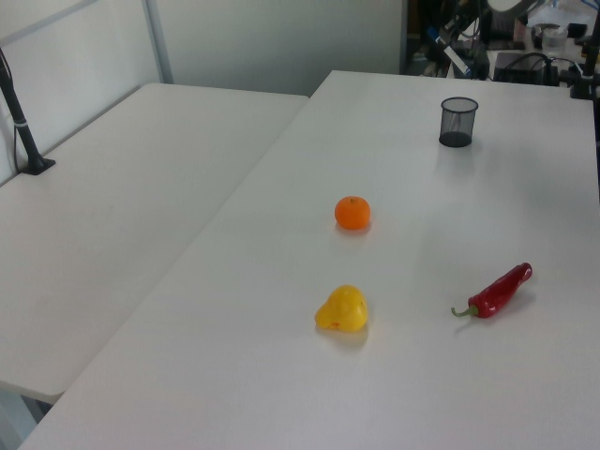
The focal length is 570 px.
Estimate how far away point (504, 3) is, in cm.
103.5
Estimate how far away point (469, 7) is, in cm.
121.0
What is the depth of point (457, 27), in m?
1.269
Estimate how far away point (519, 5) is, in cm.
102.4
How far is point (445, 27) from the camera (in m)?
1.245
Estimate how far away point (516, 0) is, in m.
1.021
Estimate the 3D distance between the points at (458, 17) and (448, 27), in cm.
3.1
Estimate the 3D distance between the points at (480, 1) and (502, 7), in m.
0.160
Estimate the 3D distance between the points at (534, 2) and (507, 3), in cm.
4.6
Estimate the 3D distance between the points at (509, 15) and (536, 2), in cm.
5.6
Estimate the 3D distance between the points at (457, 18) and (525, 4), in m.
0.238
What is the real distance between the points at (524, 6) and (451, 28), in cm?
23.6
